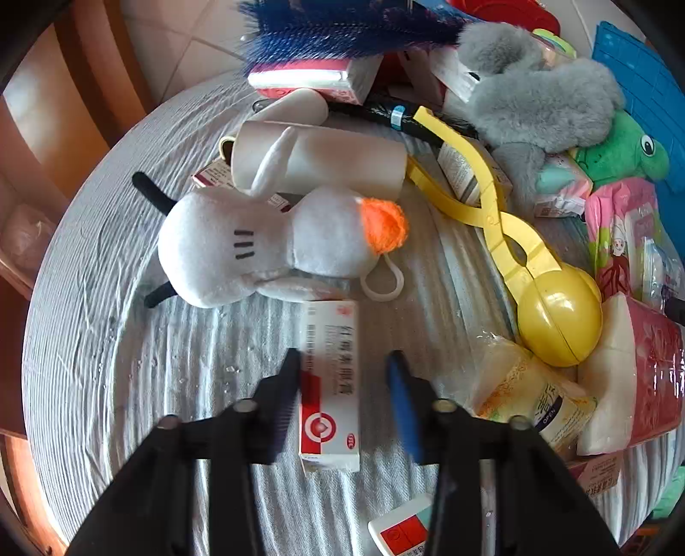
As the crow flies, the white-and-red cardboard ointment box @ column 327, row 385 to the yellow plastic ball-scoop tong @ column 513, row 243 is 12.2 cm.
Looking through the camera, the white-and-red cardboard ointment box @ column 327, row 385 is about 10.5 cm away.
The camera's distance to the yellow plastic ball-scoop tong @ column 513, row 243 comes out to 12.2 cm.
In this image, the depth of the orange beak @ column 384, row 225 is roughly 10.6 cm.
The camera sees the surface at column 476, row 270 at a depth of 13.8 cm.
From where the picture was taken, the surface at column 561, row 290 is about 9.2 cm away.
